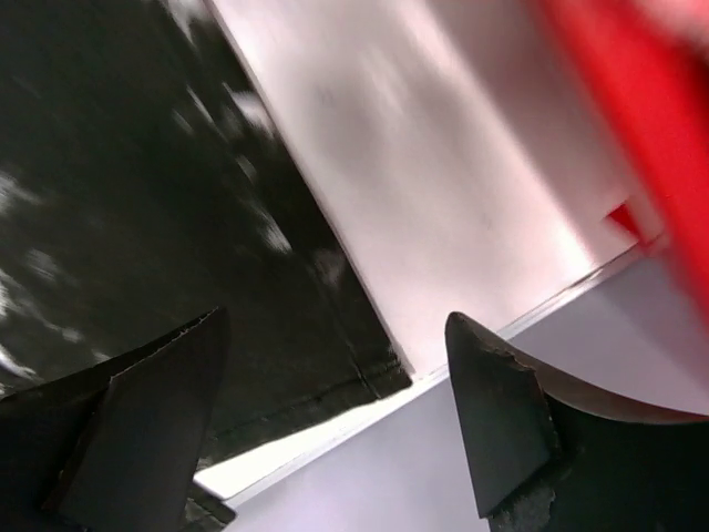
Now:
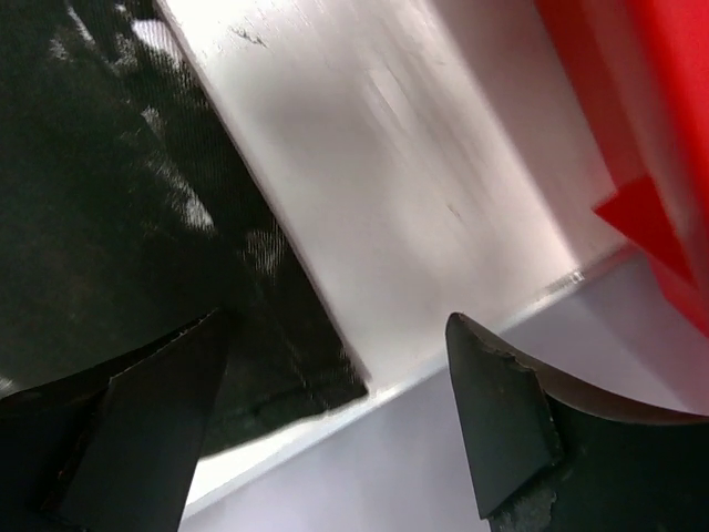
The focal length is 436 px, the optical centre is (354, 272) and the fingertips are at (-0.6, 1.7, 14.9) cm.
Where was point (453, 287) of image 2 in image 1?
[486, 287]
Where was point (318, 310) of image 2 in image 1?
[370, 313]
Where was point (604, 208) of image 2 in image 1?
[616, 212]
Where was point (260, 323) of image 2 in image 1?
[324, 324]
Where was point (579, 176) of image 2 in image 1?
[592, 184]
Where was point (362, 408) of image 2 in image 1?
[408, 396]
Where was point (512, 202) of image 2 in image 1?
[535, 211]
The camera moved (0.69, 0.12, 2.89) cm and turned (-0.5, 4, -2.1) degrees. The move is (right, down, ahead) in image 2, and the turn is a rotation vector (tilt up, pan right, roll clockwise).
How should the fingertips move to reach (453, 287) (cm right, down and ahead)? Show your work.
In image 1: (486, 287)
Lens distortion: small
Corrected for the turn = (486, 287) rotated by (0.5, -4, 2.1) degrees = (453, 287)
Parallax in x = 453 - 453 = 0 px, too small to triangulate
Depth ~ 15.2 cm
Right of the camera = (x - centre x) * depth / focal length = (453 - 354) * 15.2 / 436 = 3.5 cm
Down from the camera = (y - centre y) * depth / focal length = (287 - 272) * 15.2 / 436 = 0.5 cm
Offset = (right, down, depth) - fingertips = (3.5, 0.5, 15.2) - (-0.6, 1.7, 14.9) = (4.1, -1.2, 0.3) cm
Would the fingertips close on that exact spot? maybe
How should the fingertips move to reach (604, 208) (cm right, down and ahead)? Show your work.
In image 1: (616, 212)
Lens distortion: small
Corrected for the turn = (616, 212) rotated by (0.5, -4, 2.1) degrees = (578, 219)
Parallax in x = 578 - 604 = -26 px
Pixels from centre = 578 - 354 = 224 px
Depth = (focal length * move right - pixels from centre * move ahead) / parallax = (436 * 0.69 - 224 * 2.89) / (-26) = (300.84 - 647.36) / (-26) = -346.52 / (-26) = 13.3 cm
Right of the camera = (x - centre x) * depth / focal length = (604 - 354) * 13.3 / 436 = 7.6 cm
Down from the camera = (y - centre y) * depth / focal length = (208 - 272) * 13.3 / 436 = -2.0 cm
Offset = (right, down, depth) - fingertips = (7.6, -2.0, 13.3) - (-0.6, 1.7, 14.9) = (8.2, -3.7, -1.6) cm
Would the fingertips close on that exact spot? no
